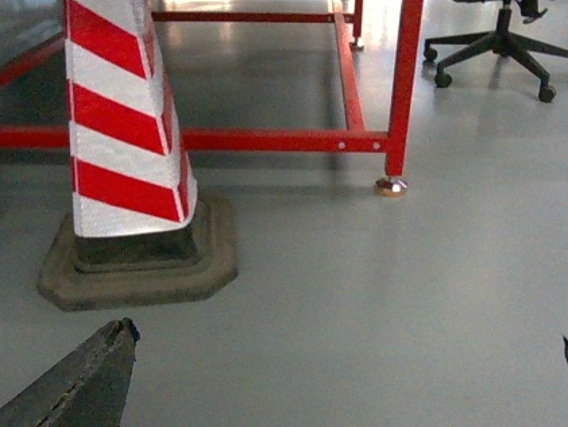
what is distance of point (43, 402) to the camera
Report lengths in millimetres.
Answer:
It's about 79 mm away.
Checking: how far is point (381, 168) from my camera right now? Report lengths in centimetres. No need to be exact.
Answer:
Roughly 143 cm.
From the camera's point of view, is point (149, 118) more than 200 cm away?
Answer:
no
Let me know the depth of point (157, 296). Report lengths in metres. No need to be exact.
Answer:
0.98 m from the camera.
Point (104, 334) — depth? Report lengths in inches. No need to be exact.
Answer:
Maybe 4 in.
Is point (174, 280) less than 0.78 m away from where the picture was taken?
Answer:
no
